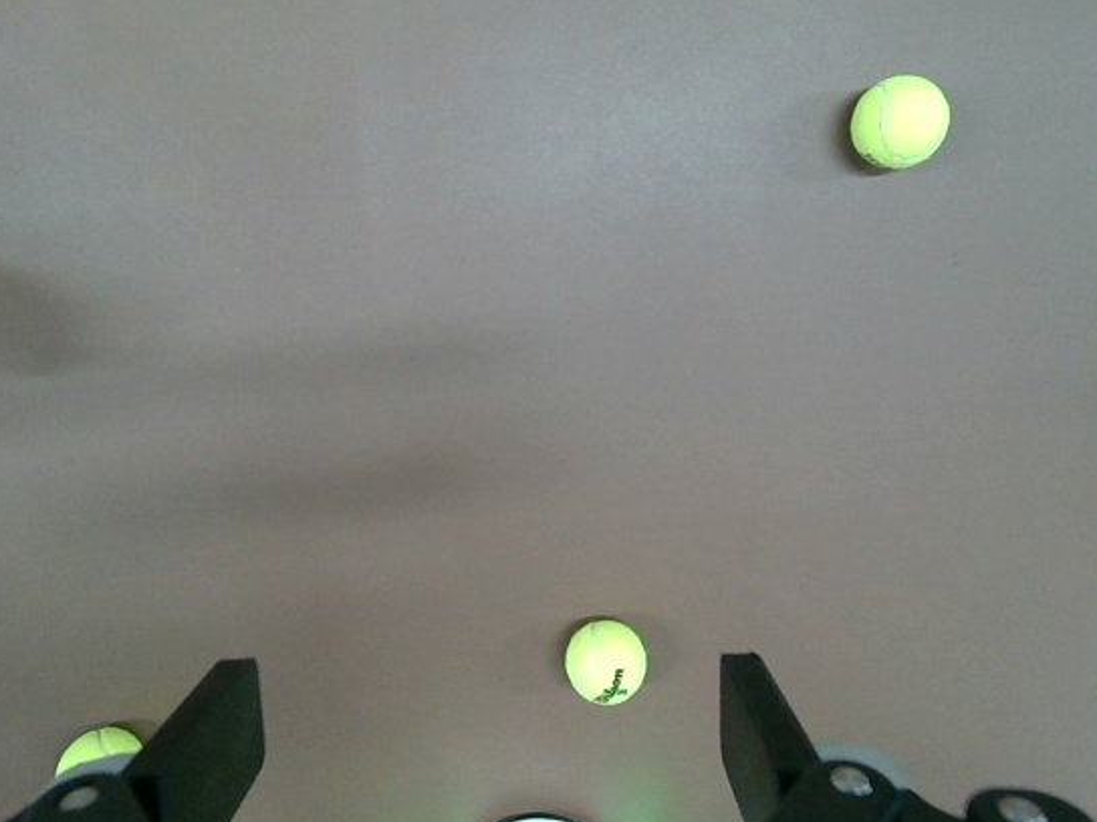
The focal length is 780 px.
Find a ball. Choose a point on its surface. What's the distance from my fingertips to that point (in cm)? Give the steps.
Where the fingertips would meet: at (492, 667), depth ≈ 16.4 cm
Ball: at (904, 113), depth ≈ 54.6 cm
Forward = object depth - fingertip depth = 54.6 - 16.4 = 38.2 cm
Right of the fingertips ≈ 26.5 cm
Down from the fingertips ≈ -25.0 cm
Straight-line distance = √(forward² + right² + down²) = √(38.2² + 26.5² + (-25.0)²) = 52.8 cm
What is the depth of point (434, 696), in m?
0.696
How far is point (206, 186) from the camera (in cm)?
59.9
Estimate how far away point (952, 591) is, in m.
0.687
